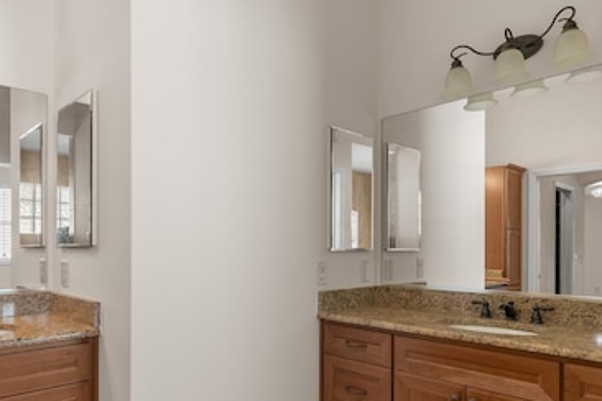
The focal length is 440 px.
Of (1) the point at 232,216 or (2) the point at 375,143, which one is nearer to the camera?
(1) the point at 232,216

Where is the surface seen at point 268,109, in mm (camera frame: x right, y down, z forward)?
(-177, -436, 2229)

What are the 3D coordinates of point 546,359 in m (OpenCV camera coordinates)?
(0.87, 0.59, 1.75)

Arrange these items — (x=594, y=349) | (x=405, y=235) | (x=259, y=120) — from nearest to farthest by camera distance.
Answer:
(x=594, y=349)
(x=259, y=120)
(x=405, y=235)

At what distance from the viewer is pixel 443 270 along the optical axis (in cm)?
272

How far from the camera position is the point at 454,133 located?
2725 mm

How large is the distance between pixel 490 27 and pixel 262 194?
5.04 feet

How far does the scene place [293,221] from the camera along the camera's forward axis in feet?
7.58

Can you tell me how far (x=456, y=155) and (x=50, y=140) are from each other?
2.20 meters

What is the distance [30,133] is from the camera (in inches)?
82.5

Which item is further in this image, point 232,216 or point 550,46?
point 550,46

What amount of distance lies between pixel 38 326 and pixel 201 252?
30.8 inches

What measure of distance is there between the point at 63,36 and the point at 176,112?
2.82 ft

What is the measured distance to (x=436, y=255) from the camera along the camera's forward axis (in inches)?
109

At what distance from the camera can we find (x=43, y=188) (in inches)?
82.6

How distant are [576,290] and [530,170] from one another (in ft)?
2.01

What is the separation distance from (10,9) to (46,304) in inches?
58.1

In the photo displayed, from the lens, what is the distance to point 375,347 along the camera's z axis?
2.19 m

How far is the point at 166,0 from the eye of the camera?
1813 millimetres

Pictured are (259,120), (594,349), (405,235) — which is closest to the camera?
(594,349)

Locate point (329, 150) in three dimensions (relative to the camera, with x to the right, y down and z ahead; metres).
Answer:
(0.13, -0.27, 2.57)

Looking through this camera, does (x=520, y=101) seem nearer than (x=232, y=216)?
No

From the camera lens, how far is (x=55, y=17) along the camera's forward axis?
2193 millimetres
